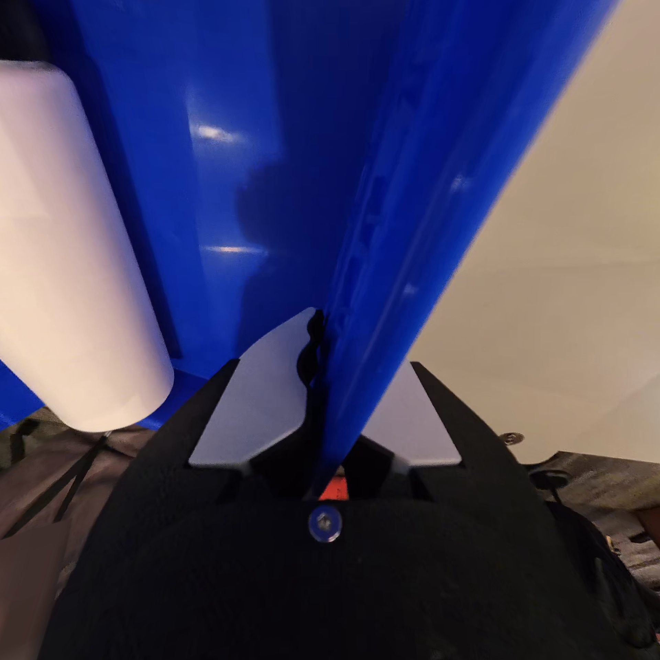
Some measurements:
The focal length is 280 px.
From the camera, how far is pixel (108,360)? I'd estimate 0.160 m.
From the camera, how far is pixel (338,123)? I'd estimate 0.106 m.
From the camera, how far is pixel (635,414)? I'd estimate 0.338 m.
From the camera, how far is pixel (222,131)? I'd estimate 0.117 m.
From the camera, how far is pixel (51,101)? I'd estimate 0.096 m.
From the camera, how far is pixel (570,238)? I'd estimate 0.208 m.
Depth to pixel (155,47), please. Estimated at 0.102 m.
What's the as-the-crow-flies distance from pixel (155,47) to pixel (635,414)? Roughly 0.539 m in a straight line.
